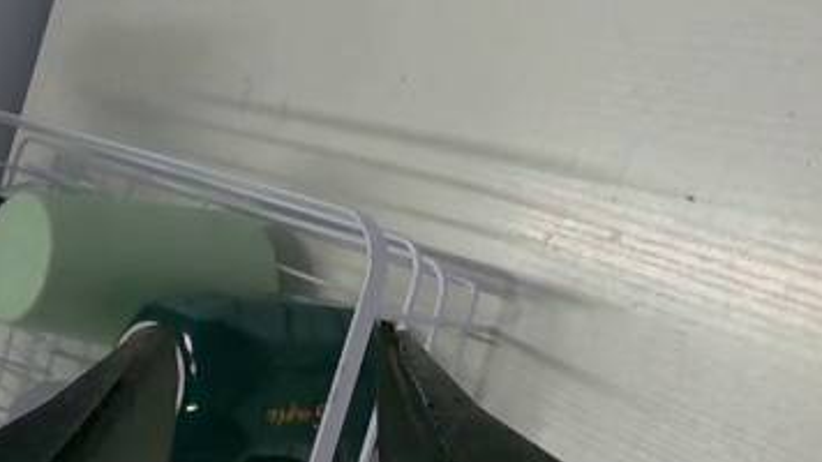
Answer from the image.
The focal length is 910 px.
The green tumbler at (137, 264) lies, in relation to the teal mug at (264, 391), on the left side of it in the image.
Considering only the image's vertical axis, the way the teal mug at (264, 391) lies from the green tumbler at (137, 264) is down.
